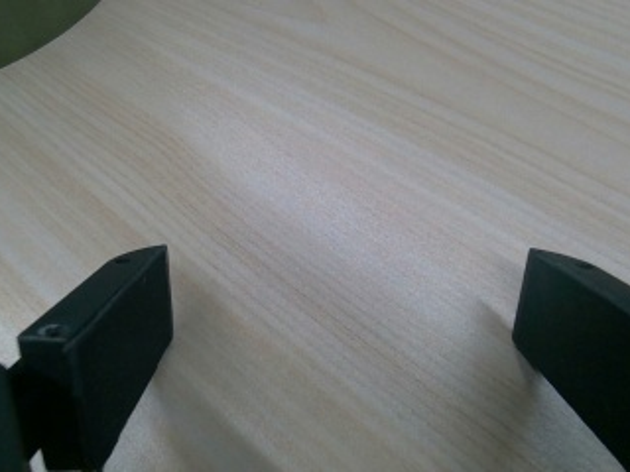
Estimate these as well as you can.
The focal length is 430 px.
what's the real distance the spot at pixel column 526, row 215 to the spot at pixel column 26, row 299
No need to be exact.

14 cm

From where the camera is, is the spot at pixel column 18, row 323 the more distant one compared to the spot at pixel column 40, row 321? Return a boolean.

true

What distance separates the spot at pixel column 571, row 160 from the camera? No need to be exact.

13 cm

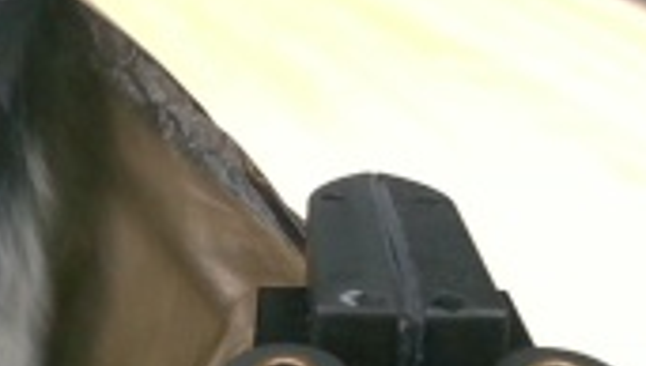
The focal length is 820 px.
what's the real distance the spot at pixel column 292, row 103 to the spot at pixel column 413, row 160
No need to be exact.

7 cm

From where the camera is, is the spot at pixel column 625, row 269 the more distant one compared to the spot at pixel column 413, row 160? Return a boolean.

false

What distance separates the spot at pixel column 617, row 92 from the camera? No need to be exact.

41 cm

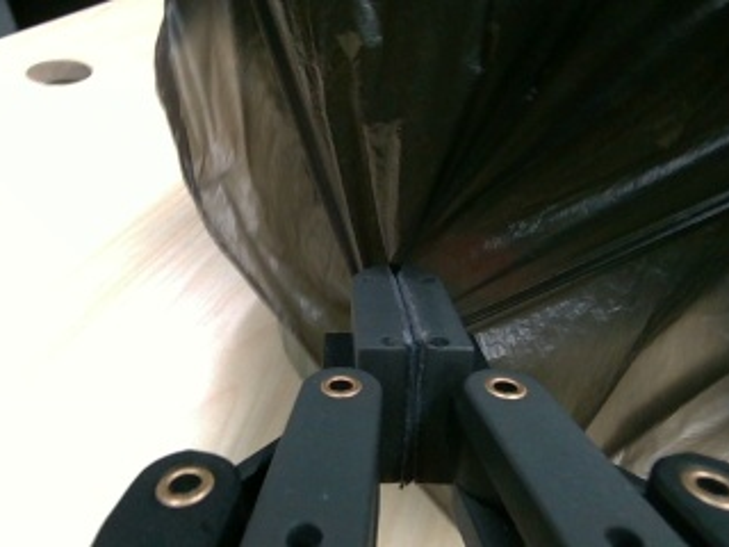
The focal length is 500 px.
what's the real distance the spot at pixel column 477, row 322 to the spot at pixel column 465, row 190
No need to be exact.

4 cm

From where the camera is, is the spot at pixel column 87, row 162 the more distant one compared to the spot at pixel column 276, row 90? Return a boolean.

true

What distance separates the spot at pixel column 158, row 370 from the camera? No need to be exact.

23 cm

